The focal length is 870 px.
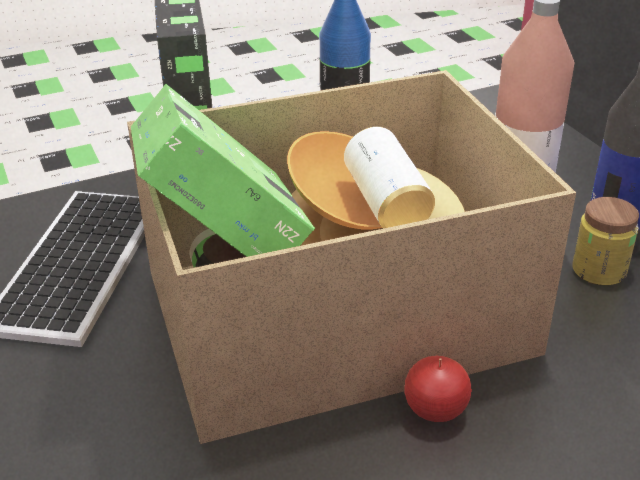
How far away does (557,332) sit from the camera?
102.2 cm

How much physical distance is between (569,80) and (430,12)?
2579 mm

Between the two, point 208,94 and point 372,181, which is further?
point 208,94

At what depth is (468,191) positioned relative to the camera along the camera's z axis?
1086mm

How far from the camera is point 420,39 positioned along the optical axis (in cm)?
332.3

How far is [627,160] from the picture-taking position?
3.470 ft

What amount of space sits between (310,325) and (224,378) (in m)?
0.099

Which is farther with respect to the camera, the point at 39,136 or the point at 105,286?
the point at 39,136

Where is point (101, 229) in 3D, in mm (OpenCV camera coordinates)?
(-295, -14, 1173)

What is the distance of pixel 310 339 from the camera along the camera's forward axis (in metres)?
0.858

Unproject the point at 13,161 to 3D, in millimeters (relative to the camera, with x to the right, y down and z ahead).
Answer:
(-923, -236, 2618)

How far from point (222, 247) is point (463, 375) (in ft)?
1.048

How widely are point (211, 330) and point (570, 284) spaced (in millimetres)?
505

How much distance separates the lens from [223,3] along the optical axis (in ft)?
11.093

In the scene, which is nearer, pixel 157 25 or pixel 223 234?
pixel 223 234

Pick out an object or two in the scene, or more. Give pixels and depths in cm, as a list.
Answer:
- can (388, 178): 93.0 cm
- jar (605, 241): 104.6 cm

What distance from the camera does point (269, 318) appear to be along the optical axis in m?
0.825

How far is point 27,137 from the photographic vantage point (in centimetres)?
273.7
